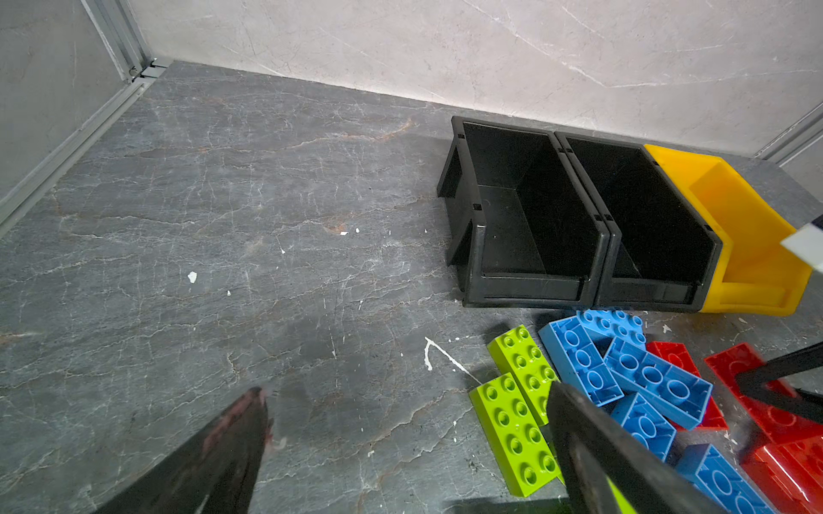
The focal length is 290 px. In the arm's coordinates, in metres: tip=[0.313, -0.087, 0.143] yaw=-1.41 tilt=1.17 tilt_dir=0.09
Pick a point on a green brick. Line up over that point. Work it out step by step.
Green brick: pixel (530, 468)
Spot straight below the gripper: (376, 460)
Gap right in the picture ≈ 0.097 m
Gap up in the picture ≈ -0.006 m
Picture right, in the arm's axes = (cos(yaw), sin(yaw)) = (cos(-1.41), sin(-1.41)) = (0.160, -0.987)
Picture up, in the arm's axes = (-sin(yaw), cos(yaw)) = (0.987, 0.160)
Move = gap right × picture right + gap up × picture up = 0.097 × (0.160, -0.987) + (-0.006) × (0.987, 0.160) = (0.010, -0.097) m
Goal = tip + move = (0.313, -0.087) + (0.010, -0.097) = (0.323, -0.184) m
Length of the move = √(0.010² + (-0.097)²) = 0.098 m
Already lined up (within 0.02 m)? 0.098 ≥ 0.02, so no
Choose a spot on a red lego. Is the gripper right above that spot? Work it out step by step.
Red lego: pixel (673, 352)
Spot straight below the gripper: (376, 460)
Gap right in the picture ≈ 0.268 m
Gap up in the picture ≈ 0.077 m
Picture right, in the arm's axes = (cos(yaw), sin(yaw)) = (cos(-1.41), sin(-1.41)) = (0.160, -0.987)
Picture up, in the arm's axes = (-sin(yaw), cos(yaw)) = (0.987, 0.160)
Move = gap right × picture right + gap up × picture up = 0.268 × (0.160, -0.987) + 0.077 × (0.987, 0.160) = (0.119, -0.252) m
Goal = tip + move = (0.313, -0.087) + (0.119, -0.252) = (0.432, -0.339) m
Length of the move = √(0.119² + (-0.252)²) = 0.279 m
Lined up (within 0.02 m)? 0.279 ≥ 0.02, so no
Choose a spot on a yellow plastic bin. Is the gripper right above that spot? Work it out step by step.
Yellow plastic bin: pixel (747, 290)
Spot straight below the gripper: (376, 460)
Gap right in the picture ≈ 0.372 m
Gap up in the picture ≈ 0.135 m
Picture right, in the arm's axes = (cos(yaw), sin(yaw)) = (cos(-1.41), sin(-1.41)) = (0.160, -0.987)
Picture up, in the arm's axes = (-sin(yaw), cos(yaw)) = (0.987, 0.160)
Move = gap right × picture right + gap up × picture up = 0.372 × (0.160, -0.987) + 0.135 × (0.987, 0.160) = (0.193, -0.346) m
Goal = tip + move = (0.313, -0.087) + (0.193, -0.346) = (0.506, -0.433) m
Length of the move = √(0.193² + (-0.346)²) = 0.396 m
Lined up (within 0.02 m)? 0.396 ≥ 0.02, so no
